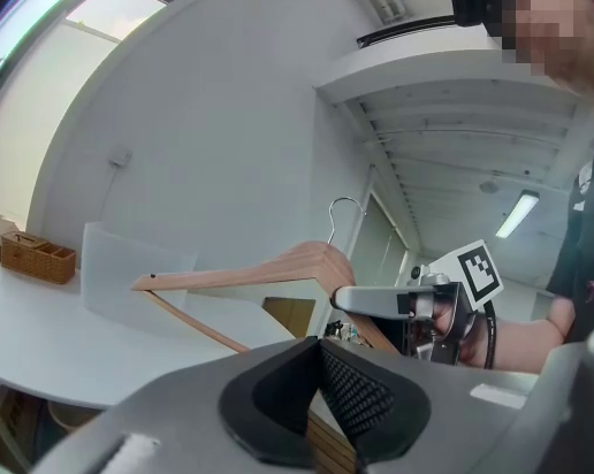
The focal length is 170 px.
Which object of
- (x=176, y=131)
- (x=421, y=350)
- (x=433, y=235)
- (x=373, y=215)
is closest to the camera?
(x=421, y=350)

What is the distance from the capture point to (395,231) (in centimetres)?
341.7

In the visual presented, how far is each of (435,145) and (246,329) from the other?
230.5cm

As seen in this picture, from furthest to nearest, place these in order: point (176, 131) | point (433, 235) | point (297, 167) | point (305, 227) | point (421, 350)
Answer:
point (433, 235), point (305, 227), point (297, 167), point (176, 131), point (421, 350)

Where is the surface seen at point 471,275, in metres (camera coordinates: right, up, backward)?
(0.181, -0.036, -0.127)

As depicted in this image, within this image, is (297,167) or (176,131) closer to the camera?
(176,131)

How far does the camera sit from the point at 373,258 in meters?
2.88

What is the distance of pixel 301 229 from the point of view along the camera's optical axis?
1408 millimetres

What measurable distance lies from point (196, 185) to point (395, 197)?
8.468 feet

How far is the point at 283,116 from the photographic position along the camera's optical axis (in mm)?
1110

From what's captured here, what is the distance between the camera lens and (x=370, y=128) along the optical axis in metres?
1.61

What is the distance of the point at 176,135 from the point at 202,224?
19.18 inches

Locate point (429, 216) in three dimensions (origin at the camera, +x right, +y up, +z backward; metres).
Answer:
(2.573, 0.452, -2.841)

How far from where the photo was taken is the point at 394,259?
3.70 m

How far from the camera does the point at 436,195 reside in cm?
216.9

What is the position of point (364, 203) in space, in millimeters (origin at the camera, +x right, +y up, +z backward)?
(791, 416, -1964)

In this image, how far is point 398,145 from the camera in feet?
5.69

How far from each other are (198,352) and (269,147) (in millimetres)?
1148

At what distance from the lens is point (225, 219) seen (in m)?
1.00

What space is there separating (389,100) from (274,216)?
4.953 feet

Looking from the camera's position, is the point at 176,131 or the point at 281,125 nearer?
the point at 176,131

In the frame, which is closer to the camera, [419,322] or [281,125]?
[419,322]

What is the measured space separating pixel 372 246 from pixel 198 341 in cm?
279.9
